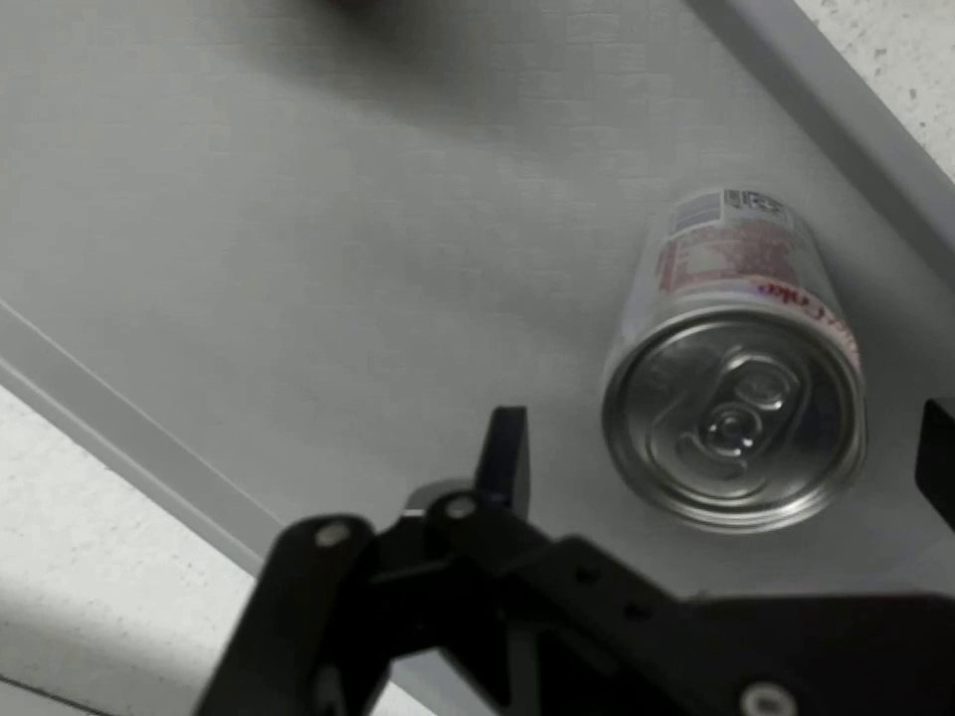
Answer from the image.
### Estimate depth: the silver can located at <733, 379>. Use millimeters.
139 millimeters

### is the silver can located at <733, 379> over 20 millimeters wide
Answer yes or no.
yes

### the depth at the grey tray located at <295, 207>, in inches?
9.7 inches

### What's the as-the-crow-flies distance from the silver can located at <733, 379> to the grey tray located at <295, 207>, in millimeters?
173 millimeters

